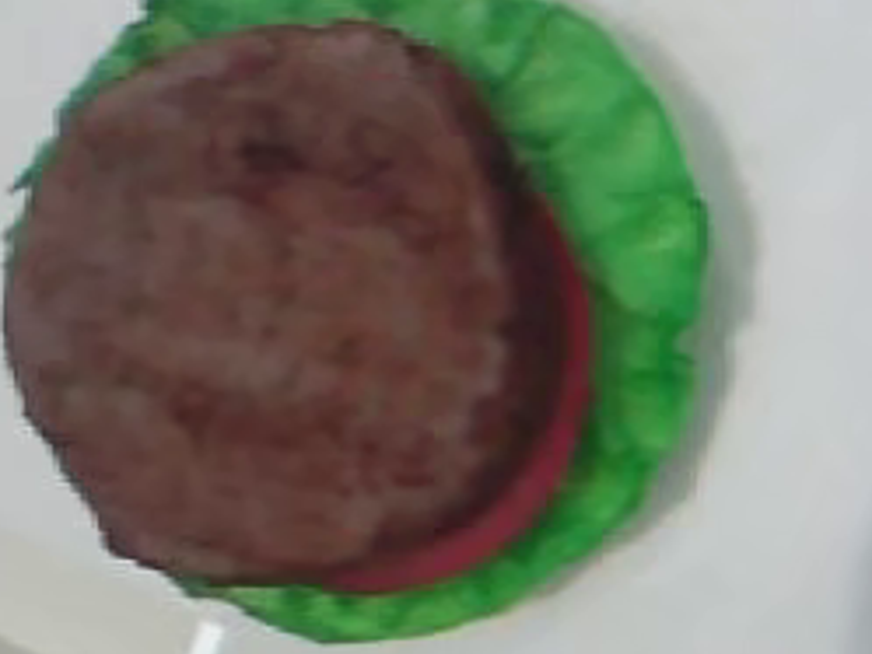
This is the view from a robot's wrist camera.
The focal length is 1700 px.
* **the patty at x=285, y=323 grip opening (centimeters):** 9.0
